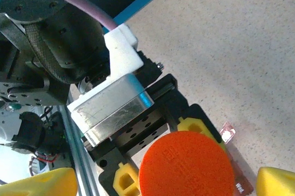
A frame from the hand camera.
With respect to the gripper, is the containers @ (x=239, y=184) located on the left or on the right?
Answer:
Right.
Work out how far the containers @ (x=239, y=184) is from the camera's viewpoint.
Answer:
35.1 centimetres.
How far up or down in the gripper frame must the TCP shift to be aligned with the containers @ (x=239, y=184)?
Answer:
Down by 21.1 centimetres.
